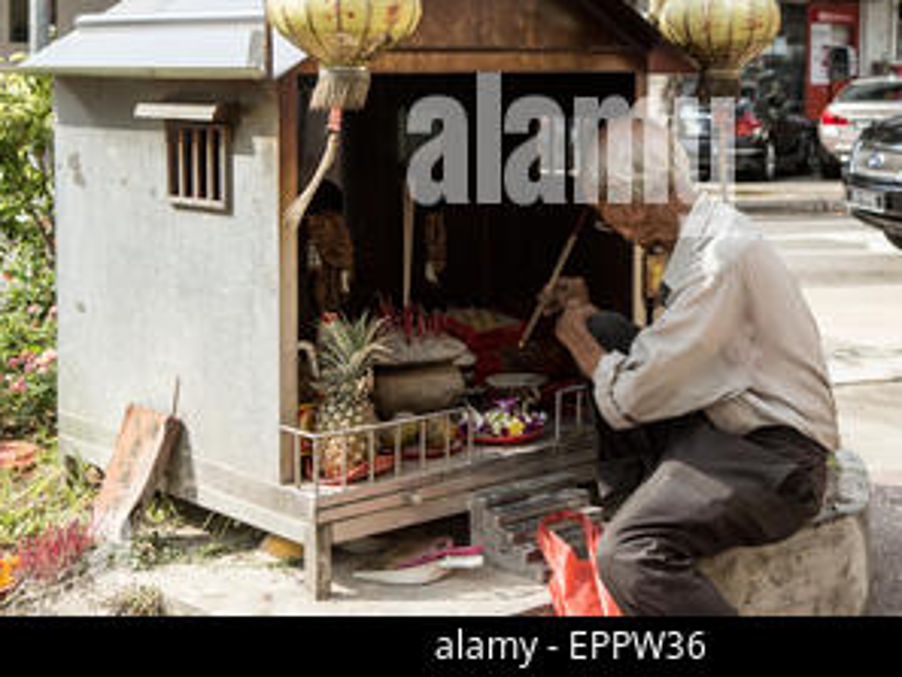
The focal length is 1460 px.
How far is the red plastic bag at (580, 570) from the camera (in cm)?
367.4
